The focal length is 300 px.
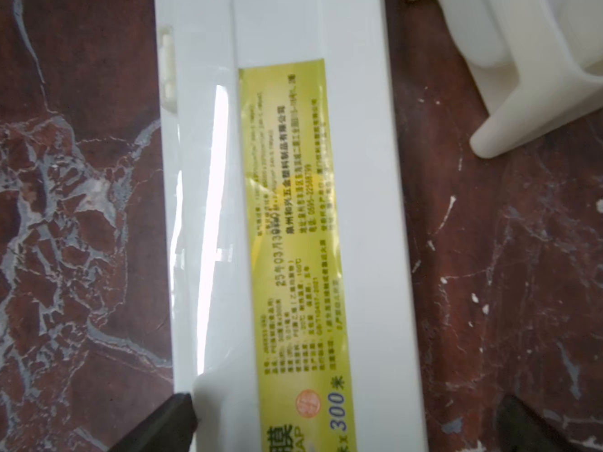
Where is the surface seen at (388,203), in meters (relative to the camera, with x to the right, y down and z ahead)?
(0.028, -0.007, 0.096)

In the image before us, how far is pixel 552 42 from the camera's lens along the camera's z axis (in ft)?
0.210

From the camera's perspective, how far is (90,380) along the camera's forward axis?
0.144m

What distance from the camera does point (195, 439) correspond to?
0.100 metres

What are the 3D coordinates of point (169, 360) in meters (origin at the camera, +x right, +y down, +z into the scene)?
(-0.056, 0.054, 0.139)

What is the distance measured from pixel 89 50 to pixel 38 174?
0.194ft

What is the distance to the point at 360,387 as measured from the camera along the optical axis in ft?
0.305

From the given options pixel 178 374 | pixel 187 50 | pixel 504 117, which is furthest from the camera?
pixel 178 374

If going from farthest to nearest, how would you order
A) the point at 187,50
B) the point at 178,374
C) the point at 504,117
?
the point at 178,374, the point at 187,50, the point at 504,117

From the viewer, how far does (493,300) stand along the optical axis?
0.118m

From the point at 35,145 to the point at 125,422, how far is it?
0.125 meters

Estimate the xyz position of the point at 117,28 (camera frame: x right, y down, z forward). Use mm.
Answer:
(-85, -87, 158)

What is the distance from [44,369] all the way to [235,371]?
0.104 metres

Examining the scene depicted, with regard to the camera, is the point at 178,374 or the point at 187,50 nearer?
the point at 187,50

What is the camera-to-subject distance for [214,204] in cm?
10.7

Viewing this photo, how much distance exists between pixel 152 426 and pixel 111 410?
7.8 cm

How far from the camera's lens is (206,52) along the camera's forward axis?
4.39 inches

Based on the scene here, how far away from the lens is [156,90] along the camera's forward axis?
15.2 cm

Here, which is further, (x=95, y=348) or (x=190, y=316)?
(x=95, y=348)

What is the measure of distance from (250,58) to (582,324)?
0.529 ft

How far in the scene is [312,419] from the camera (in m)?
0.095

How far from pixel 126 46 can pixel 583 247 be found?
0.221 m
